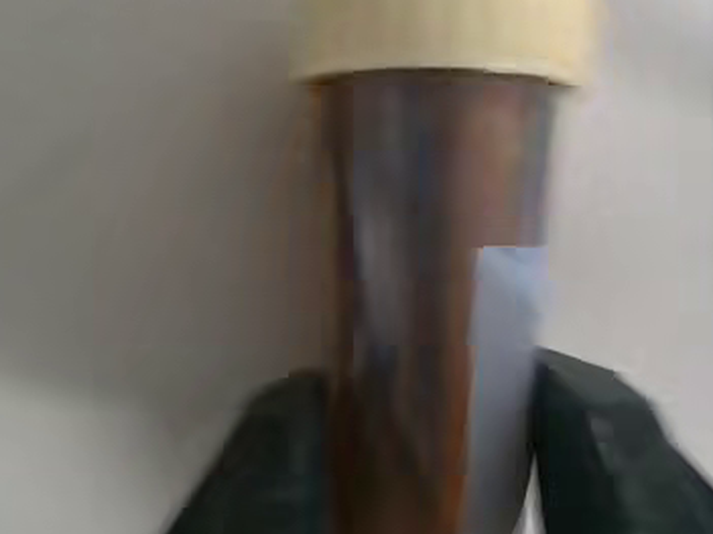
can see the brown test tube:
1
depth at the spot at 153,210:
10 cm
